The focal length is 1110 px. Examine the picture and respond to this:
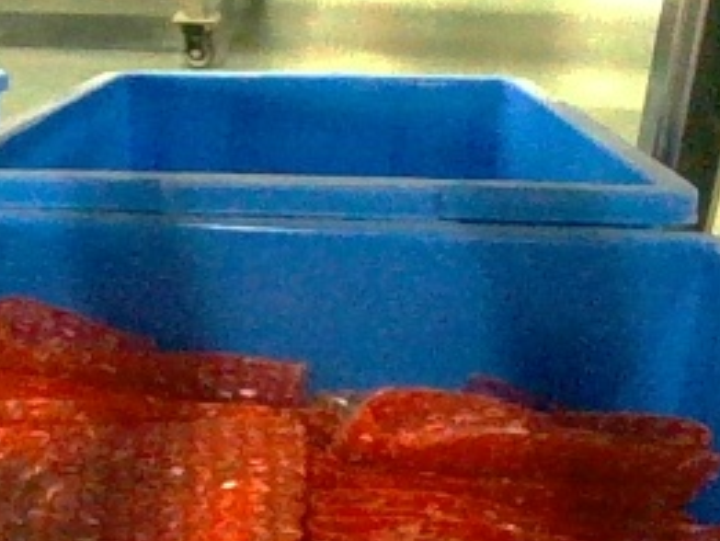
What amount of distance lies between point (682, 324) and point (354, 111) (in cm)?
49.5

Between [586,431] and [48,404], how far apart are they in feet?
0.671

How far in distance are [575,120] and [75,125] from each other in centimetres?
32.8

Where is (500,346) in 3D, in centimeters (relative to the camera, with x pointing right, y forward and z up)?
(6.2, 50.1, -3.5)

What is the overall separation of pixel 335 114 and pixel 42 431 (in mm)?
563

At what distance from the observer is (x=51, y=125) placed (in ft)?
2.254

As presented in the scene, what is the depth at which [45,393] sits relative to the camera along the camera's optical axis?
0.429 meters

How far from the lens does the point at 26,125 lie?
64.3 cm

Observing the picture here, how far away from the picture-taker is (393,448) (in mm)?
391

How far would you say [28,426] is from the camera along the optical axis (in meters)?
0.417

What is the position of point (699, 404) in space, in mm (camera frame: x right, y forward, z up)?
(137, 459, -55)

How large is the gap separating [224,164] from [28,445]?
0.552 meters

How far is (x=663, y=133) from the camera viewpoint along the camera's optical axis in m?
0.785

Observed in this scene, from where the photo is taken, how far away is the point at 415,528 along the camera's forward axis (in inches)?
13.97

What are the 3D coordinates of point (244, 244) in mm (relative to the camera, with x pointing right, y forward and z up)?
(-51, 484, 11)

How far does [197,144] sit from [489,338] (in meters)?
0.495

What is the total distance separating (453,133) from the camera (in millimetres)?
944

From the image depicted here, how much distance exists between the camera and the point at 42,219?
47.8cm
